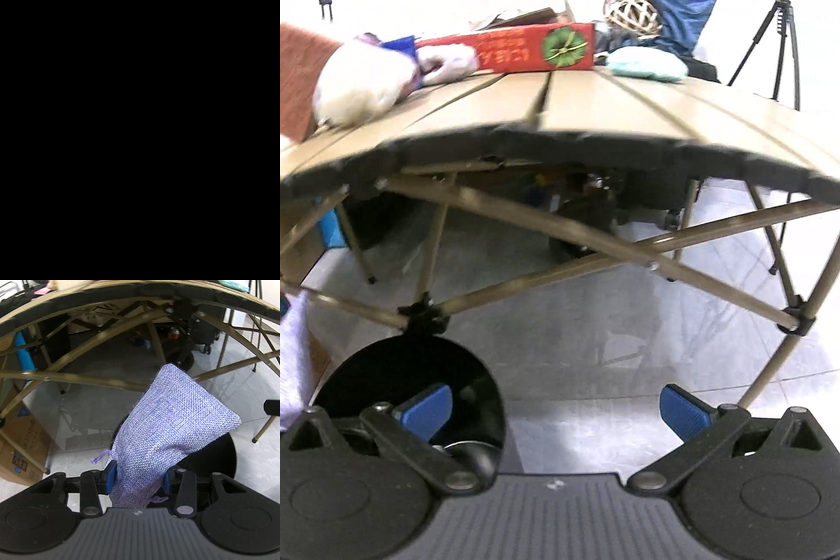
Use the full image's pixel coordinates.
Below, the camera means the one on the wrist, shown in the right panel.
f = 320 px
1. How far away from the viewer does the red box at (530, 49) sit (m)?
roughly 0.340 metres
2. Estimate the distance that separates the black bin at (410, 378) and the red box at (530, 49). Give it in m.
roughly 0.444 metres
3. From the camera, how far is the black bin at (410, 378) (m)?
roughly 0.340 metres
4. What's the z-distance of point (725, 234) from the camera (m)?
roughly 0.221 metres
5. In this picture, how far from the camera is point (735, 73) (m)?
roughly 0.793 metres
